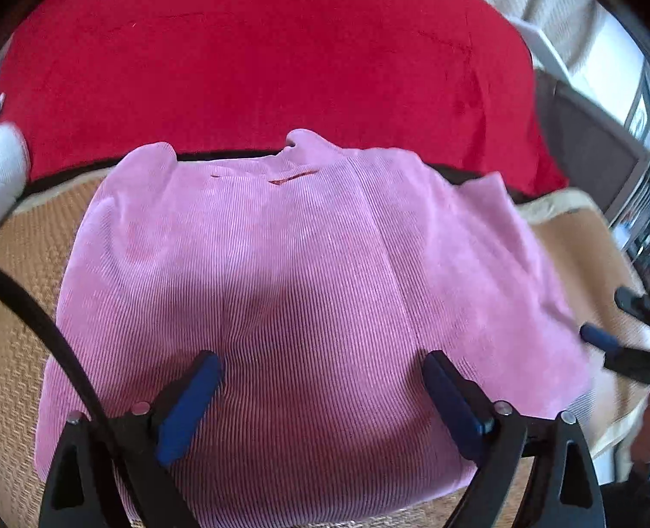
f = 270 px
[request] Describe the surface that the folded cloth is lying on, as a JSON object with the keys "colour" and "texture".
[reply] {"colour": "tan", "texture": "woven-looking"}
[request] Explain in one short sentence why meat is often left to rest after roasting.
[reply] Resting helps the meat keep its juices when it is cut.
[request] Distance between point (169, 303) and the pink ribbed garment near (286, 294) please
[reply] ~6.0 centimeters
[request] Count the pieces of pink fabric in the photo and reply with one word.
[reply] One
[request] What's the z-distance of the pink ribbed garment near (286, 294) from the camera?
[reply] ~12.3 centimeters
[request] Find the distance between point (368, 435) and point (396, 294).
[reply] ~6.9 centimeters
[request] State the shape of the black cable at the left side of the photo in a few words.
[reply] A long, curved arc
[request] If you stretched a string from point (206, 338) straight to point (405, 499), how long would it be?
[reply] ~11.5 centimeters
